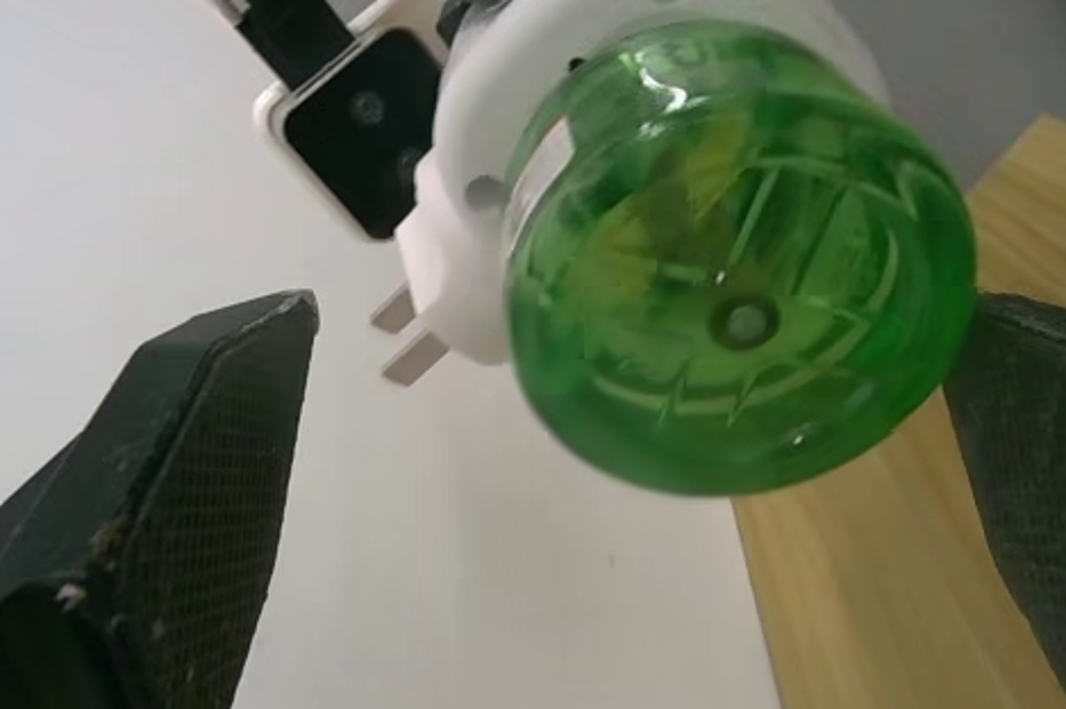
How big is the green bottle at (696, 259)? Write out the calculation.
Real size ≈ 4.4 cm
Opposite edges: (507, 259), (973, 259)
Apparent size = 973 − 507 = 466 px
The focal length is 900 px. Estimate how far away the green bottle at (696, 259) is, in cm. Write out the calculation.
Depth = focal length × real size ÷ apparent size = 900 × 4.4 ÷ 466 = 8.5 cm
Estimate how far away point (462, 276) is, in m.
0.140
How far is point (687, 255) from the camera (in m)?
0.084
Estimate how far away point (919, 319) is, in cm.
8.5
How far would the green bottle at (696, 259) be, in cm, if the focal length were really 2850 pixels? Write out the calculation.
Depth = focal length × real size ÷ apparent size = 2850 × 4.4 ÷ 466 = 26.9 cm
